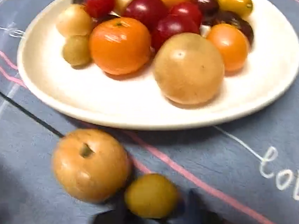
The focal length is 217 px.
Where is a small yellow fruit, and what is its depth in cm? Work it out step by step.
Location: (151, 195)
Edges: (132, 182), (172, 212)
Size in the image = √((172 - 132)² + (212 - 182)²) = 50 px
Physical size ≈ 2.7 cm
Distance from the camera = focal length × physical size / size in the image = 217 × 2.7 / 50 = 11.7 cm
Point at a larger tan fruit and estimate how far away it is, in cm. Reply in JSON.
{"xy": [90, 165], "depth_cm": 11.1}
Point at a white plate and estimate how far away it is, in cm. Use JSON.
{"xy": [266, 94], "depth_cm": 11.5}
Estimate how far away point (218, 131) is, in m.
0.140
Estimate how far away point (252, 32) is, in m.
0.163
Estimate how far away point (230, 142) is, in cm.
13.6
